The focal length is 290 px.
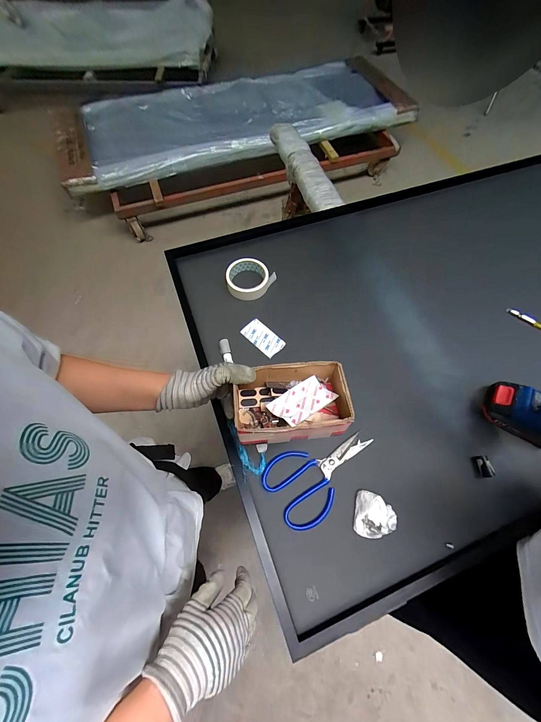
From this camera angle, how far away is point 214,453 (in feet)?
4.29

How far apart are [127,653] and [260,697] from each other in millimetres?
1201

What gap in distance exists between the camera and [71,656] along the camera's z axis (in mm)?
203

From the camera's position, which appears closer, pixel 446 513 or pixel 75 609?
pixel 75 609

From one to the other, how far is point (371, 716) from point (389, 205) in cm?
169.4

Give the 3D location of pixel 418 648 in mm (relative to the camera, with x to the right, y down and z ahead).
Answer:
(565, 1098, 1097)

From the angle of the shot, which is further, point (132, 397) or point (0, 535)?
point (132, 397)

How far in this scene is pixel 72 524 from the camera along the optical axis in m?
0.22

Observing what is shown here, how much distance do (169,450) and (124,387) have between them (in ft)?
0.49

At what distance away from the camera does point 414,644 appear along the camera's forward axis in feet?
3.63

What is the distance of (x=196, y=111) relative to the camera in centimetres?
188.4

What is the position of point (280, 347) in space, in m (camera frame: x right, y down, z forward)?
(0.021, -0.028, 0.598)

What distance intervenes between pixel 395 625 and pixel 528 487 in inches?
38.85

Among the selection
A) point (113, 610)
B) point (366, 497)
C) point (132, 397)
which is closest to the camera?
point (113, 610)

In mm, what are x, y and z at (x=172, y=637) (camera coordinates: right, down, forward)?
(-106, 297, 309)

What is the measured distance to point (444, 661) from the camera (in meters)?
1.06

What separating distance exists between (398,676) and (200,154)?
8.648ft

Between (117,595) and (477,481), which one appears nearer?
(117,595)

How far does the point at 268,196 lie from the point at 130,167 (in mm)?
982

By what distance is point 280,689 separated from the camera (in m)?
1.02

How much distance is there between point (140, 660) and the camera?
0.29 m

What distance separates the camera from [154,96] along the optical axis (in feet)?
6.18

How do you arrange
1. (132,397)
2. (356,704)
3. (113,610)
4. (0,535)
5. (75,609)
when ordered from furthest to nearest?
(356,704) → (132,397) → (113,610) → (75,609) → (0,535)
